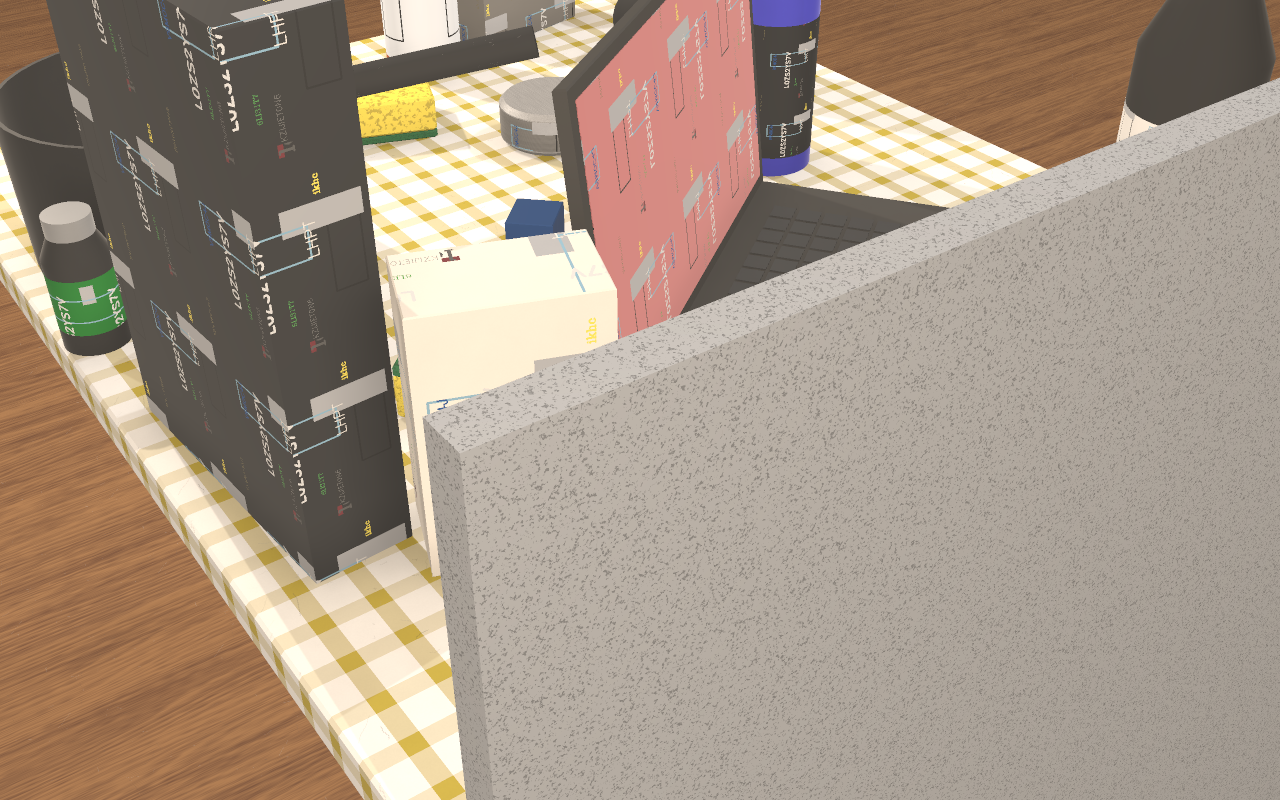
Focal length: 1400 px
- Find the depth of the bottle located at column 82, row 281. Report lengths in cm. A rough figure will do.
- 86 cm
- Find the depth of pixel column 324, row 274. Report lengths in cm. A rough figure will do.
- 63 cm
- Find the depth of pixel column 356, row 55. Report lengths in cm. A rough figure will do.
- 130 cm
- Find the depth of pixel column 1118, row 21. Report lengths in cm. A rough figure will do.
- 336 cm
